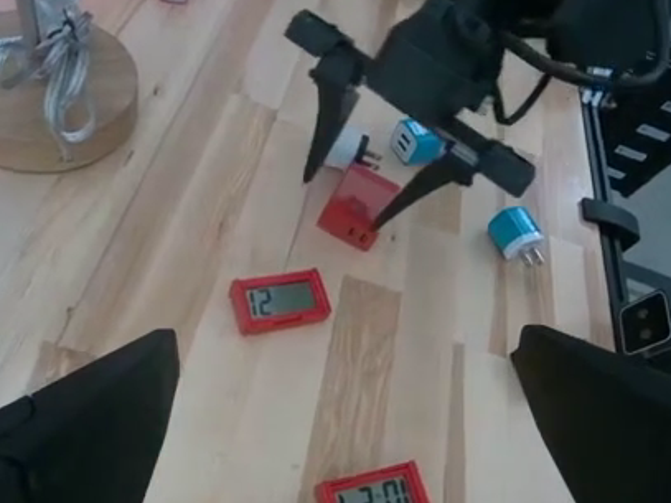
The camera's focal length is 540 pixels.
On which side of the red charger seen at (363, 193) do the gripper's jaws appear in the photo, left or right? left
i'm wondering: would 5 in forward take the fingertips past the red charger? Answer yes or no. no
